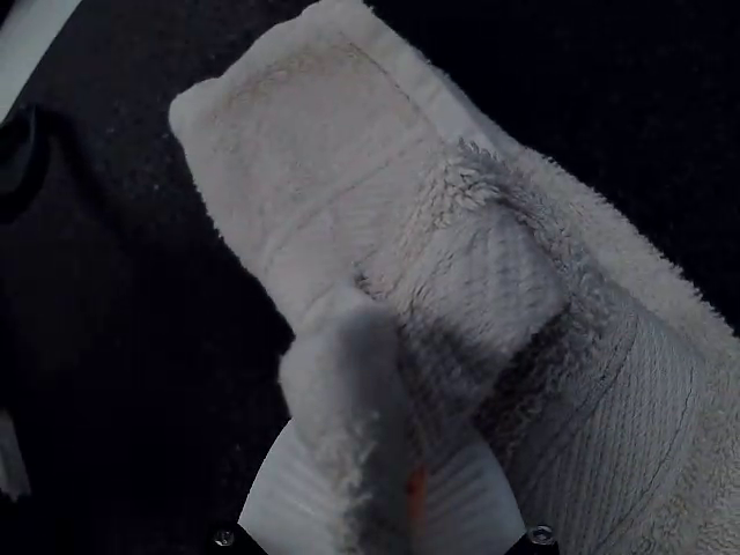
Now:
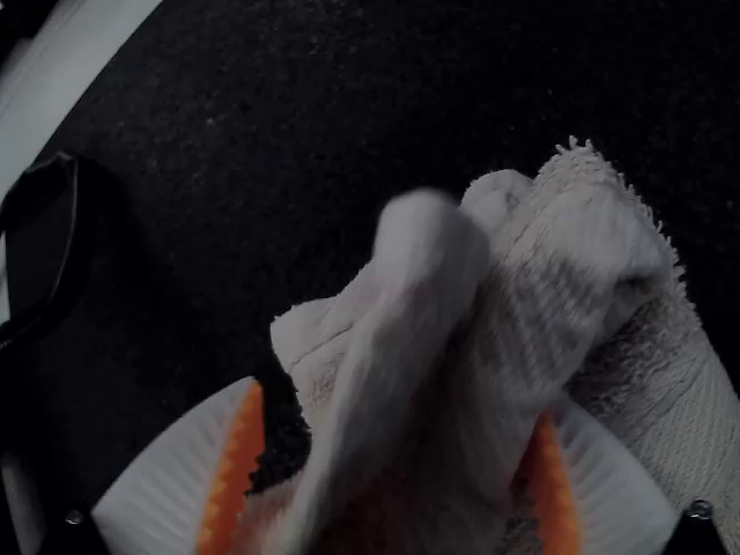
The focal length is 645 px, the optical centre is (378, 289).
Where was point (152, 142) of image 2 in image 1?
[93, 80]
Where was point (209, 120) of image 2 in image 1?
[136, 50]
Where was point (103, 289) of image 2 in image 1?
[57, 202]
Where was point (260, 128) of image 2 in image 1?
[173, 44]
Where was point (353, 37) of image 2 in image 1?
out of view
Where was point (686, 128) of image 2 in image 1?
out of view
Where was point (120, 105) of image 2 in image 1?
[68, 62]
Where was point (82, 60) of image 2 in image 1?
[36, 42]
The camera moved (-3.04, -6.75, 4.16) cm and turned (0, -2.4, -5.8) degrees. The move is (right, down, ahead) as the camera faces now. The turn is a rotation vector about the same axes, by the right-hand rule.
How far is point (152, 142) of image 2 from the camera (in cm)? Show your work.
In image 1: (93, 80)
Lens distortion: too large to triangulate
Depth by eye ~ 28.9 cm
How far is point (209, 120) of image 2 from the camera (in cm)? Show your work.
In image 1: (136, 50)
Lens distortion: too large to triangulate
Depth by eye ~ 26.5 cm
